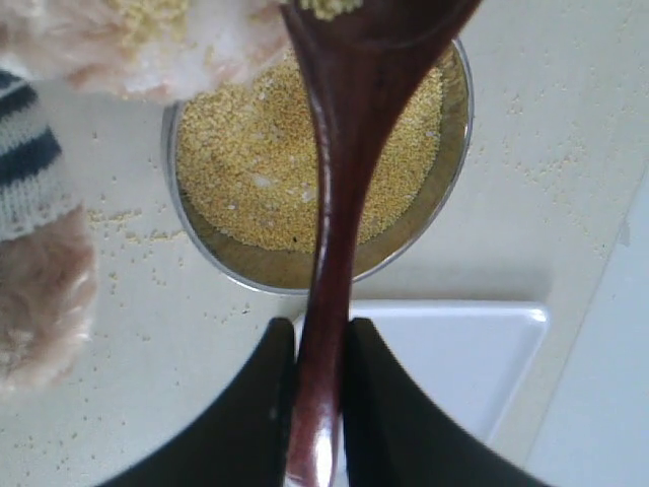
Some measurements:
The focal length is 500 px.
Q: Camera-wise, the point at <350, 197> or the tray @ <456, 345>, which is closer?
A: point at <350, 197>
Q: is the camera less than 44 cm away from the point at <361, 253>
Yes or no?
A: yes
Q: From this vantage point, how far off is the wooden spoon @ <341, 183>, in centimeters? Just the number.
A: 9.9
